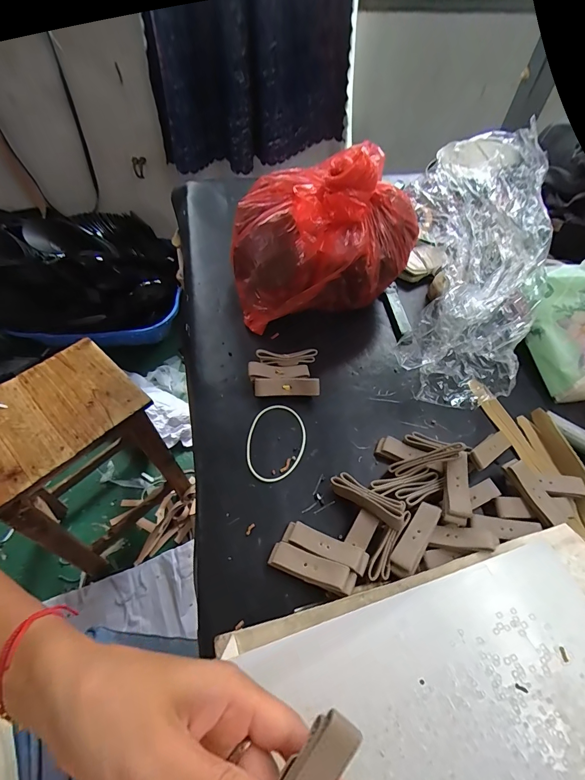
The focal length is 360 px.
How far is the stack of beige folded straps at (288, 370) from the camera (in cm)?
39.0
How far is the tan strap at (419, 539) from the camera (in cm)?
28.7
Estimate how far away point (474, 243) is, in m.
0.367
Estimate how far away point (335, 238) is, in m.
0.350
